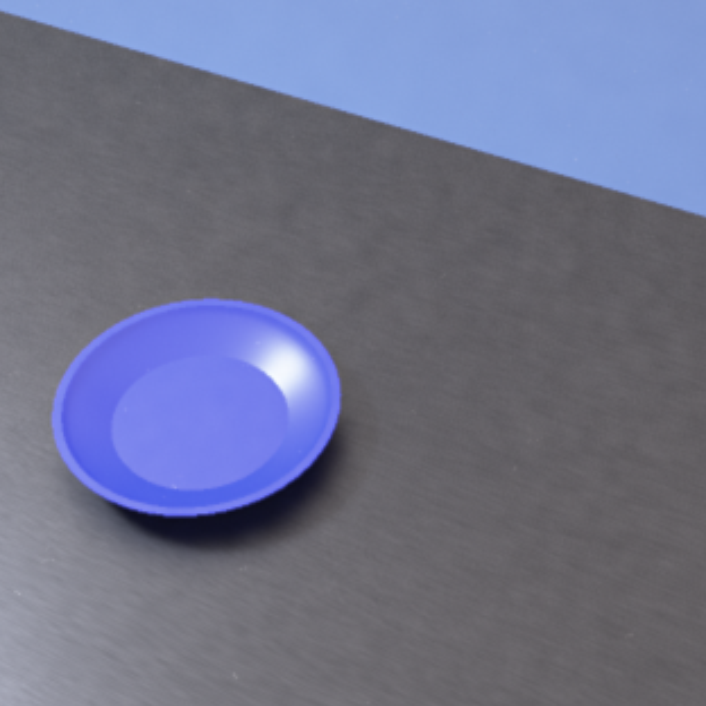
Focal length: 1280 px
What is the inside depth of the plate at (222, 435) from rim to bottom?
0.7 in

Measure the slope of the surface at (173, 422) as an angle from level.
0 degrees

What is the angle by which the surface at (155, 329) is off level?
37 degrees

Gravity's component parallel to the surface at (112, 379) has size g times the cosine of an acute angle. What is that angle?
60 degrees

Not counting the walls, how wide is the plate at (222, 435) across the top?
5.9 in

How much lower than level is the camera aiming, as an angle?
46 degrees

